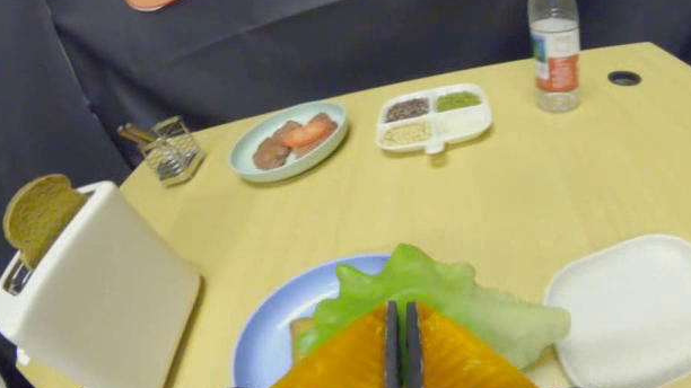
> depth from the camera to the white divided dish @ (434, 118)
It's about 18.8 in away.
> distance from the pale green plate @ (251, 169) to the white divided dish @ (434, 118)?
About 11.5 in apart.
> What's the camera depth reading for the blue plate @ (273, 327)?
The depth is 11.1 in.
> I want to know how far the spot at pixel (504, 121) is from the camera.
Estimated at 17.6 in.
